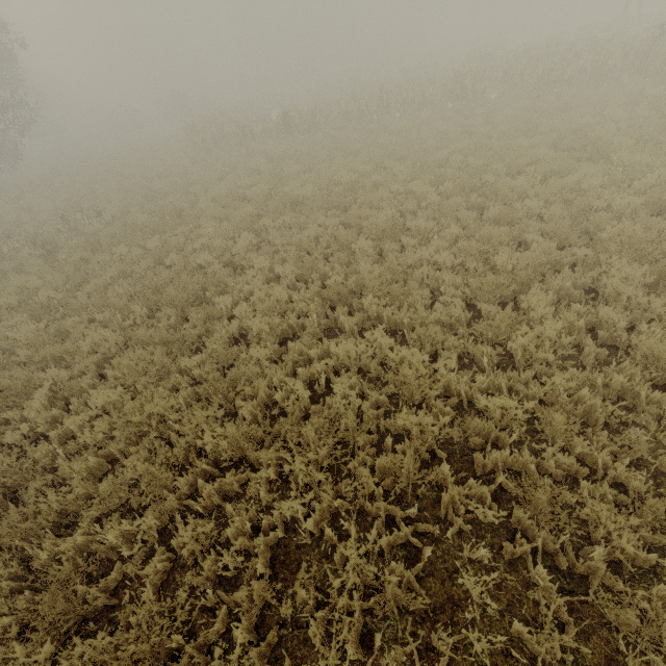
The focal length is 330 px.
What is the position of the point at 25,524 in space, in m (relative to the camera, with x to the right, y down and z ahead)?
(-3.53, 2.21, 3.83)

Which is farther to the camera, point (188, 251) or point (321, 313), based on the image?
point (188, 251)

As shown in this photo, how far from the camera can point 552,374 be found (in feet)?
15.0

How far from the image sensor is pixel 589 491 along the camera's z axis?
137 inches

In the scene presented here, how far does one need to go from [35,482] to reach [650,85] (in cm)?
2185

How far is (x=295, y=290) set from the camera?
25.2 feet

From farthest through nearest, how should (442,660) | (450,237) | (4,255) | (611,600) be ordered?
1. (4,255)
2. (450,237)
3. (611,600)
4. (442,660)

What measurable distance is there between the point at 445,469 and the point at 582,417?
192cm

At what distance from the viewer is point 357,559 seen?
2.91 m

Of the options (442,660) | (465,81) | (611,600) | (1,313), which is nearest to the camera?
(442,660)

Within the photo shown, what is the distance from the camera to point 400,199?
9984mm

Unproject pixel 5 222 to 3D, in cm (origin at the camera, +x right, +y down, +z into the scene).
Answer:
(-1692, -573, 1722)

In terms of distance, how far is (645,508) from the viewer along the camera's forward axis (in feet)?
10.1

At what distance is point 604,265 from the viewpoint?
215 inches

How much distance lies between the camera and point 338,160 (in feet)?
45.3

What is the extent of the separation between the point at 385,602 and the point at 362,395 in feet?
8.10

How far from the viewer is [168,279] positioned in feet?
27.7

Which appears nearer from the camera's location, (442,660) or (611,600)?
(442,660)

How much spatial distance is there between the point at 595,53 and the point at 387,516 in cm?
2522

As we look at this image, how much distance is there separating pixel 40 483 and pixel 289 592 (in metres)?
3.81

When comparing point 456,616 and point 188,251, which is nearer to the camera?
point 456,616

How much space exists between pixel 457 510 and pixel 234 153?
70.0ft

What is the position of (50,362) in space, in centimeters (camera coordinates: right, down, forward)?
(-565, 59, 666)
